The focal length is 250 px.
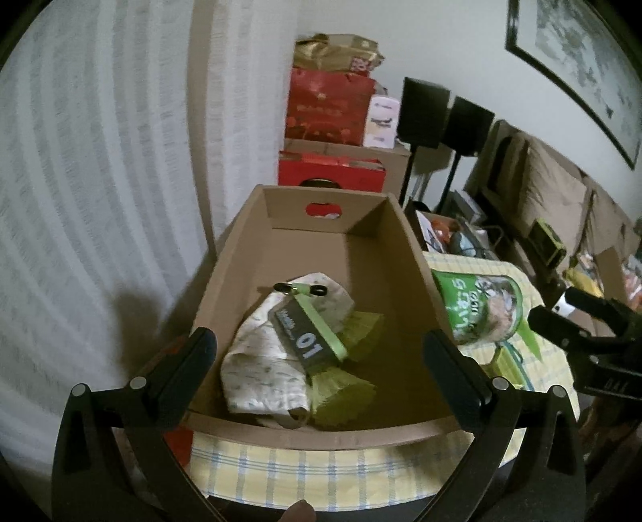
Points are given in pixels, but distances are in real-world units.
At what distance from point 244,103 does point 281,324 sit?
27.5 centimetres

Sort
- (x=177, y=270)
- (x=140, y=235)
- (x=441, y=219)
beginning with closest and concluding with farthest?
(x=140, y=235) < (x=177, y=270) < (x=441, y=219)

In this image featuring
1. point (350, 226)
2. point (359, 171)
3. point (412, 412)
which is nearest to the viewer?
point (412, 412)

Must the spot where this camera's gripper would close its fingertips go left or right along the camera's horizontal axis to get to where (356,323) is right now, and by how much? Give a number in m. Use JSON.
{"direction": "right", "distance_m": 0.040}

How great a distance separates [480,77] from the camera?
0.68 m

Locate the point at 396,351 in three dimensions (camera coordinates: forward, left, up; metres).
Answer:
(0.280, -0.095, -0.114)

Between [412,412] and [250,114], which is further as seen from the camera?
[250,114]

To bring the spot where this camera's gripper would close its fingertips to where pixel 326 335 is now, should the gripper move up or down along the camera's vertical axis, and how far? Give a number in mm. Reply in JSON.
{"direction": "down", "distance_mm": 40}

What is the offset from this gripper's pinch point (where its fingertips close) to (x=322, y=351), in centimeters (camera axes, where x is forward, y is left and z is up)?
(9.0, -0.3, -5.2)

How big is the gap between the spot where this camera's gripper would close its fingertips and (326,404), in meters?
0.11

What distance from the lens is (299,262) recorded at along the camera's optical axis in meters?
0.39

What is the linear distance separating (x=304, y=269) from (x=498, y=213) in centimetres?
86.6

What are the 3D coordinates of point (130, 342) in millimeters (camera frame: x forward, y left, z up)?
(308, 317, -141)

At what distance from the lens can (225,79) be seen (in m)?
0.21

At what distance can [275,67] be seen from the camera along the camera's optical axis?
329 mm

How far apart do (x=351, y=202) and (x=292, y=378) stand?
0.29 m

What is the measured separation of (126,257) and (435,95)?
854 millimetres

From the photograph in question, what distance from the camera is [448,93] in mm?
559

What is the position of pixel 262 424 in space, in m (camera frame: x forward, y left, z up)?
(0.191, 0.054, -0.156)

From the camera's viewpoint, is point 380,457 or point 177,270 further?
point 177,270

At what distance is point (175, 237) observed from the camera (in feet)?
0.99

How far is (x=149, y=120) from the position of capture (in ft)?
0.61

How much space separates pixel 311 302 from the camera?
0.962 ft

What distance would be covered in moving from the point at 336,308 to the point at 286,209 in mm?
211

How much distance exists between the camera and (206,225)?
14.77 inches

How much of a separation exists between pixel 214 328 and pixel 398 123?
2.531 ft

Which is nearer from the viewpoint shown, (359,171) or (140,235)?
(140,235)
